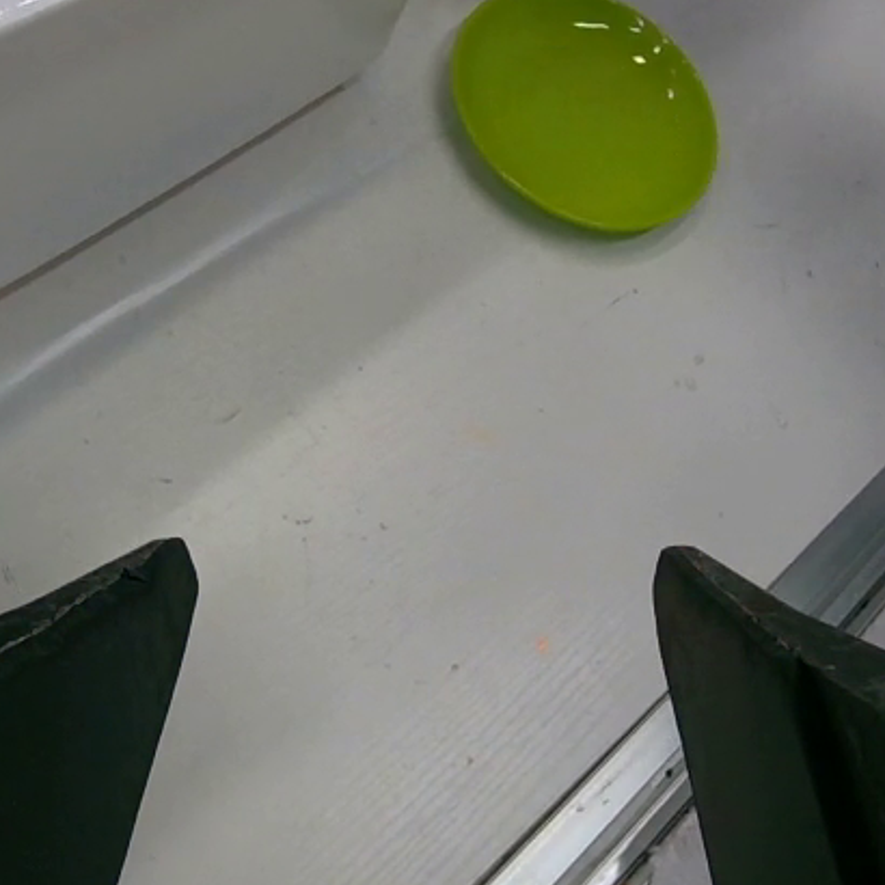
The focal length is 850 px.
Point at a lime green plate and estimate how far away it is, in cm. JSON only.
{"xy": [583, 104], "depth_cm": 45.4}
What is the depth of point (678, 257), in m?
0.451
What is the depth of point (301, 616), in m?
0.341
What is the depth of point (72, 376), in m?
0.340
